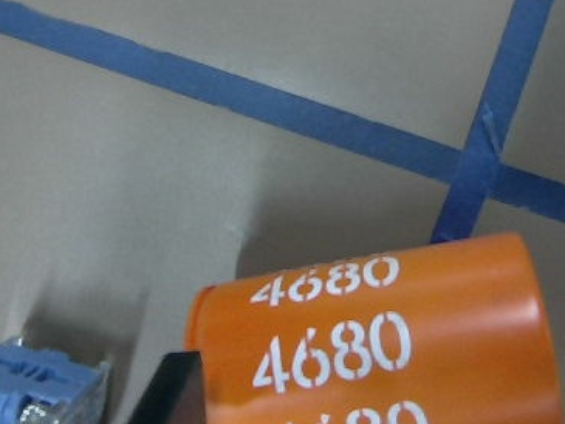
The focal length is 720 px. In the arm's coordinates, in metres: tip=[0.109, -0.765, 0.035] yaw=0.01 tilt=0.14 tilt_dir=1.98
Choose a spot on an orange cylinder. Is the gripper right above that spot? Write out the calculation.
Orange cylinder: pixel (380, 359)
Spot straight below the gripper: (416, 363)
Gap right in the picture: about -0.007 m
Gap up in the picture: about 0.003 m
Picture right, in the arm's axes = (cos(yaw), sin(yaw)) = (cos(0.01), sin(0.01)) = (1.000, 0.010)
Picture up, in the arm's axes = (-sin(yaw), cos(yaw)) = (-0.010, 1.000)
Move = gap right * picture right + gap up * picture up = -0.007 * (1.000, 0.010) + 0.003 * (-0.010, 1.000) = (-0.007, 0.003) m
New position = tip + move = (0.109, -0.765) + (-0.007, 0.003) = (0.102, -0.762) m
Distance to move = sqrt((-0.007)^2 + 0.003^2) = 0.008 m
Lined up (within 0.02 m)? 0.008 < 0.02, so yes
